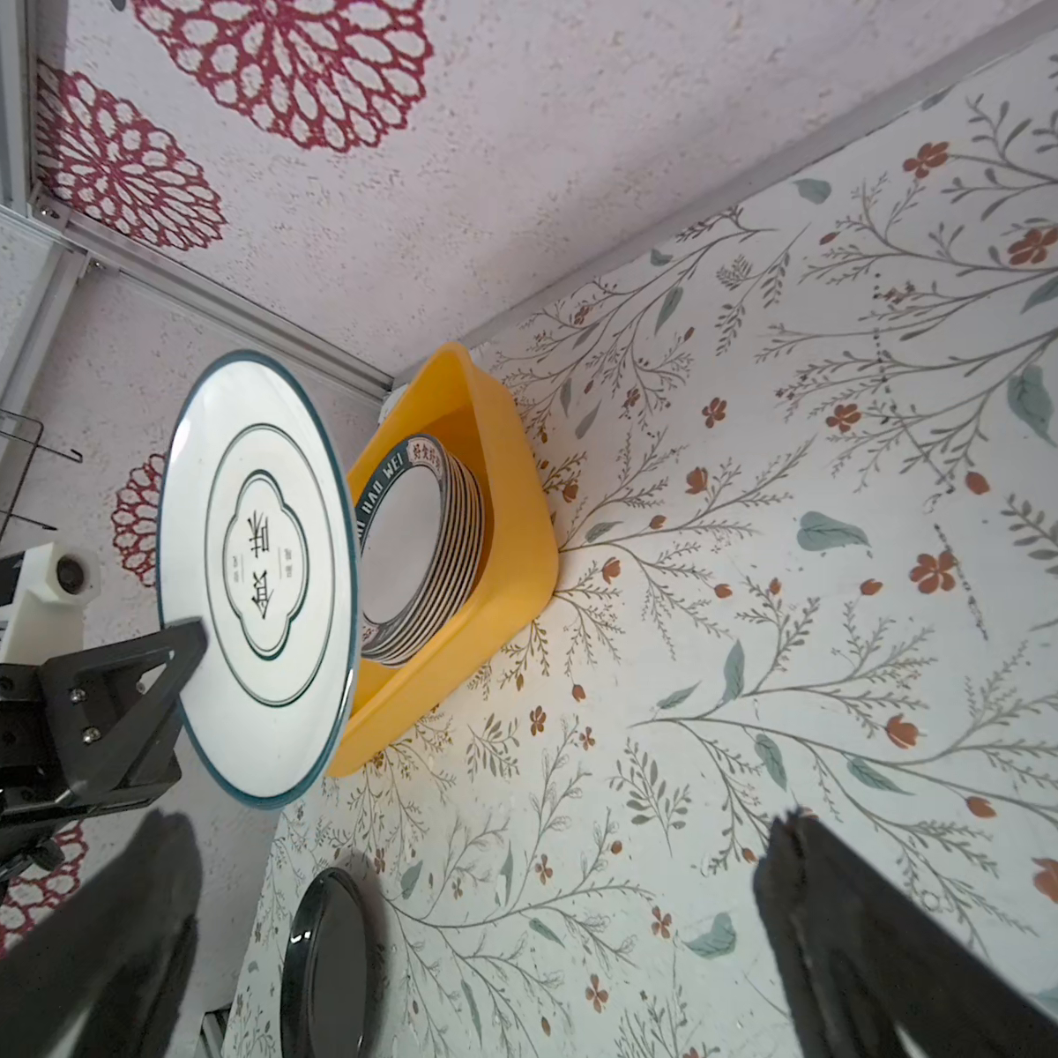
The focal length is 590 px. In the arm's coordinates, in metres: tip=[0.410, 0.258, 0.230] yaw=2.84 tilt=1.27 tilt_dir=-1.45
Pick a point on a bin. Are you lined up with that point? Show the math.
Bin: pixel (513, 514)
Where the gripper would land if it went straight down: (971, 893)
Offset right in the image ~ -0.152 m
Offset up in the image ~ 0.199 m
Image right, in the arm's axes = (cos(yaw), sin(yaw)) = (cos(2.84), sin(2.84)) = (-0.955, 0.297)
Image up, in the arm's axes = (-sin(yaw), cos(yaw)) = (-0.297, -0.955)
Move = offset right * image right + offset up * image up = -0.152 * (-0.955, 0.297) + 0.199 * (-0.297, -0.955) = (0.086, -0.235) m
Goal = tip + move = (0.410, 0.258) + (0.086, -0.235) = (0.496, 0.023) m
Length of the move = sqrt(0.086**2 + (-0.235)**2) = 0.250 m
Lined up (within 0.02 m)? 0.250 >= 0.02, so no
